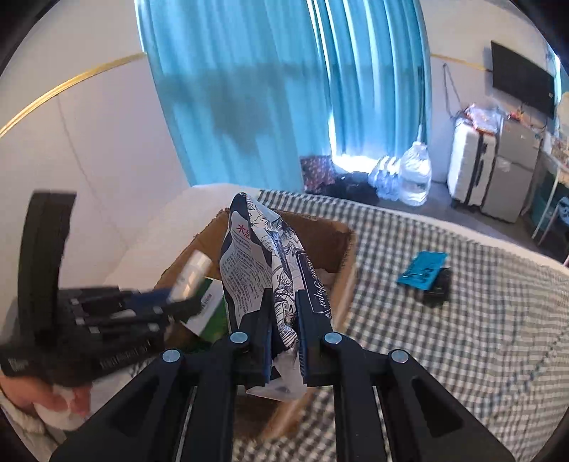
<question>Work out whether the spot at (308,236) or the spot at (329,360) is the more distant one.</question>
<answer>spot at (308,236)</answer>
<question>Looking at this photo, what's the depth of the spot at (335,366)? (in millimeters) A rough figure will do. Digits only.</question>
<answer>65</answer>
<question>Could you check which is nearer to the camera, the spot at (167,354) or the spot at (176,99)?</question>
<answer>spot at (167,354)</answer>
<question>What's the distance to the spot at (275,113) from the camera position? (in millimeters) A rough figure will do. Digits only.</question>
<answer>1117</answer>
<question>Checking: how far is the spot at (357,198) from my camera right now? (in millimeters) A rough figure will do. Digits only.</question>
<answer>1479</answer>
